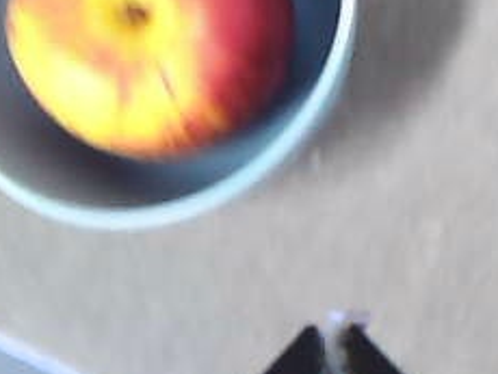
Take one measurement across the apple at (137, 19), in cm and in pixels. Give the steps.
Real size ≈ 7.5 cm
Edges: (7, 19), (293, 19)
Size in the image = 293 − 7 = 286 px
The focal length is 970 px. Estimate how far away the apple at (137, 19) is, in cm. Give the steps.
Distance from the camera = focal length × real size ÷ size in the image = 970 × 7.5 ÷ 286 = 25.4 cm
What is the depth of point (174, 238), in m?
0.306
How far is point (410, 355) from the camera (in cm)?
28.1
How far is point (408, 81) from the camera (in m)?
0.293
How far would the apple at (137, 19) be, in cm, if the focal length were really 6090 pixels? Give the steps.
Distance from the camera = focal length × real size ÷ size in the image = 6090 × 7.5 ÷ 286 = 159.7 cm
